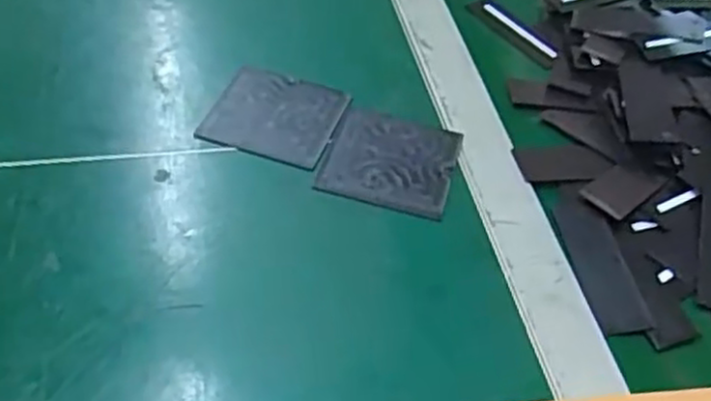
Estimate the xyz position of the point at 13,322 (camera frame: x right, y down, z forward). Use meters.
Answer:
(-0.171, 0.061, 0.372)

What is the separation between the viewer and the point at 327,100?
507mm

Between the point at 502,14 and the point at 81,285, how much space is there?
1.309 feet

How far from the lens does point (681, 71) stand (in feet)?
1.82

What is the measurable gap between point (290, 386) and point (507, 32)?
357 millimetres

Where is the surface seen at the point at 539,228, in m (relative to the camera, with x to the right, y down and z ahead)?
(0.111, 0.017, 0.453)

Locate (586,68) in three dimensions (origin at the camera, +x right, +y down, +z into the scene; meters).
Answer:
(0.172, -0.098, 0.564)

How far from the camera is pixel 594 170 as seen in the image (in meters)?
0.49

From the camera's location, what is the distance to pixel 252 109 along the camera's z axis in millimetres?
495

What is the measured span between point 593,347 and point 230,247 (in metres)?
0.20

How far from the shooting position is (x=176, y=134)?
0.48 m

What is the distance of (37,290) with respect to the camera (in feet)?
1.26

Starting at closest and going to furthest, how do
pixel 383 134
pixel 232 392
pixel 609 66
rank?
pixel 232 392, pixel 383 134, pixel 609 66

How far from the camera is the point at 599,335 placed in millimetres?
405

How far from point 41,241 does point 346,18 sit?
1.968 ft

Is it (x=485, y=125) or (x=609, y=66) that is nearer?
(x=485, y=125)

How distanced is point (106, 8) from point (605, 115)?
1.232 feet

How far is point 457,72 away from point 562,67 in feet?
0.29

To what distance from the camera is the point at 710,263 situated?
1.467 feet

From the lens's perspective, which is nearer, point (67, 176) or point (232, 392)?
point (232, 392)

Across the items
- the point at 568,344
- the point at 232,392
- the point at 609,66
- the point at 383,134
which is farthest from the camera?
the point at 609,66

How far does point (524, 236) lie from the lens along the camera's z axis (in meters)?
0.44

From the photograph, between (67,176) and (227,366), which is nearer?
(227,366)
